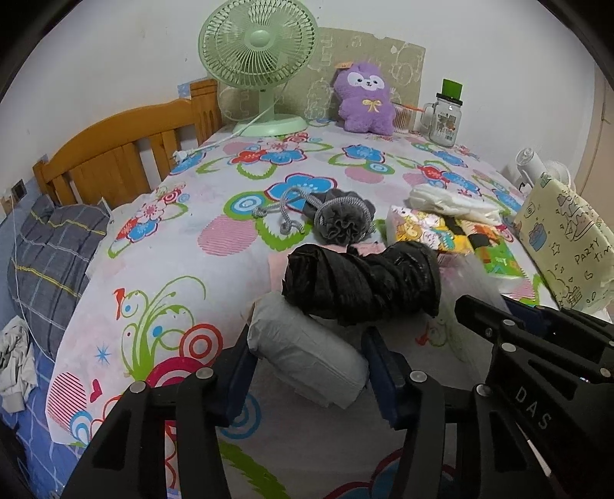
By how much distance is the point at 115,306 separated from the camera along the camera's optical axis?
0.142m

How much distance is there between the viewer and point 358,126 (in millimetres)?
449

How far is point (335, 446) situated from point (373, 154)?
401 mm

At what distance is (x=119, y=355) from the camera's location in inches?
4.59

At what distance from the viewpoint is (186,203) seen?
0.242 meters

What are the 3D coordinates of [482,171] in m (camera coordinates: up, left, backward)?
(0.217, -0.387, -0.390)

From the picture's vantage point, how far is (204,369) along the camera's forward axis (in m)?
0.076

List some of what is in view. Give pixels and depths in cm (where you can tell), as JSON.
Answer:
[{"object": "black bag roll", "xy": [360, 280], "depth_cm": 11.4}, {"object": "wooden bed", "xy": [114, 153]}, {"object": "grey-white plastic roll", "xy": [307, 352], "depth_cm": 9.4}]

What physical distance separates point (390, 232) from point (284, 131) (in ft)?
1.223

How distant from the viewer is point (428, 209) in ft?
0.673

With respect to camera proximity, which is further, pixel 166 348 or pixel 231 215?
pixel 231 215

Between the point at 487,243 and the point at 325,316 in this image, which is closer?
the point at 325,316

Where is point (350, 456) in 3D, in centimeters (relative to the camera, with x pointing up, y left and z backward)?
(-9.5, -2.1, -9.0)

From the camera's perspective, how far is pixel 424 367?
4.88 inches

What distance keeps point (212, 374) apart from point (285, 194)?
0.697ft

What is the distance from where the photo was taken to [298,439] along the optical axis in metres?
0.097

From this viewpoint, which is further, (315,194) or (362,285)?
(315,194)

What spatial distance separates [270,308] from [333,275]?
0.032 m
